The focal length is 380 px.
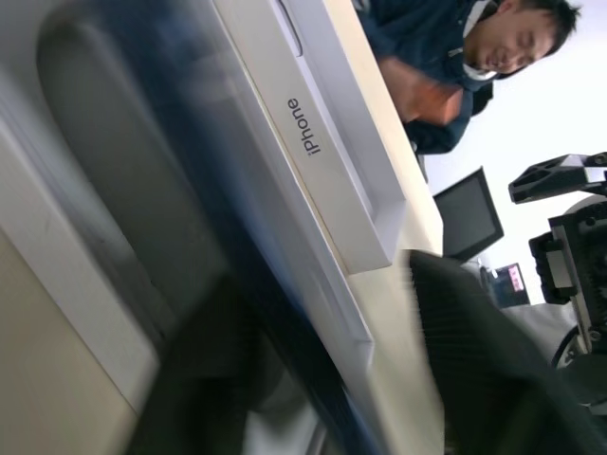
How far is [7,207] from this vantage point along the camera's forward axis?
7.1 centimetres

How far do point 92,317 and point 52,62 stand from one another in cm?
5.8

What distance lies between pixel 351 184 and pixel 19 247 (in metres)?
0.15

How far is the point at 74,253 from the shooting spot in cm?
7.8

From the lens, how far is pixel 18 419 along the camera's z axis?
70 mm

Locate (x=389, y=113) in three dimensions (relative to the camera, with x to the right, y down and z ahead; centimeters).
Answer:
(12.2, -16.6, 53.0)

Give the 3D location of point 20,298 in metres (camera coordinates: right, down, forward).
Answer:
(-0.056, 0.014, 0.073)

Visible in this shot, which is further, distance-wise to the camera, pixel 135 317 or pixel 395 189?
pixel 395 189

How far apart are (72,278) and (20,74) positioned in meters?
0.04

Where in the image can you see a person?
(447, 47)

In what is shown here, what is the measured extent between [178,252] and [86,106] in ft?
0.13

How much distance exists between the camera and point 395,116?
598 mm

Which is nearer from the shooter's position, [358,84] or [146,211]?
[146,211]

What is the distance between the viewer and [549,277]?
0.19m

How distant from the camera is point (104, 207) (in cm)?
8.8

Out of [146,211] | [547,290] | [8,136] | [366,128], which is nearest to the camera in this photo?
[8,136]

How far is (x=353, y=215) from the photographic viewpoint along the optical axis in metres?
0.21

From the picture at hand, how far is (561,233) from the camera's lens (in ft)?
0.61
